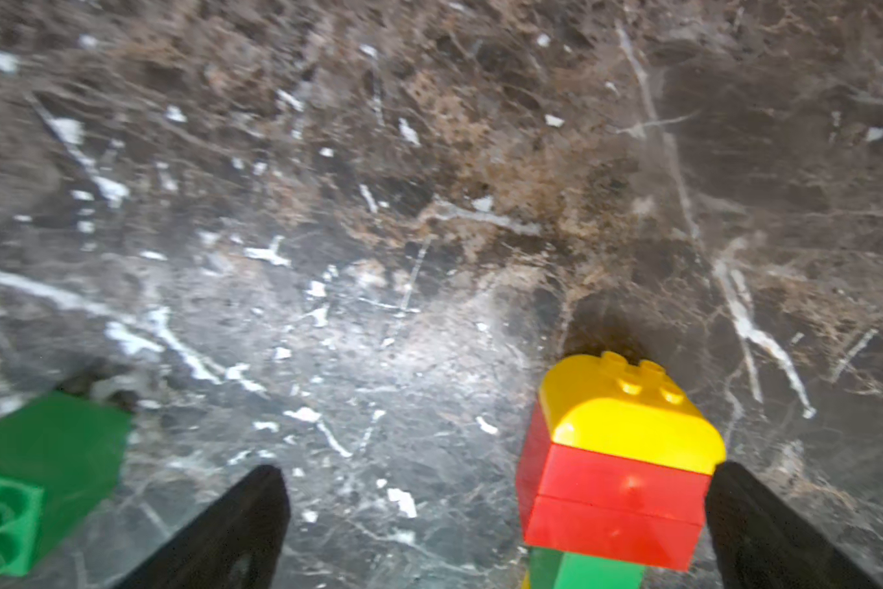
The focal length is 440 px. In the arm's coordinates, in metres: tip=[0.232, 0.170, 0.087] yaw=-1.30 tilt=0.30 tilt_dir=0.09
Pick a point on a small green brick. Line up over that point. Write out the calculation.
Small green brick: at (17, 482)
Where the gripper would land: (489, 340)
Error right in the image: about -0.146 m
Error up in the image: about -0.025 m
Image right, in the arm's axes = (cos(yaw), sin(yaw)) = (cos(-1.30), sin(-1.30)) = (0.267, -0.964)
Image up, in the arm's axes = (-sin(yaw), cos(yaw)) = (0.964, 0.267)
Move = error right * image right + error up * image up = -0.146 * (0.267, -0.964) + (-0.025) * (0.964, 0.267) = (-0.063, 0.134) m
Goal = tip + move = (0.232, 0.170) + (-0.063, 0.134) = (0.169, 0.304) m
Distance to move = sqrt((-0.063)^2 + 0.134^2) = 0.148 m
Already lined up (within 0.02 m)? 0.148 >= 0.02, so no
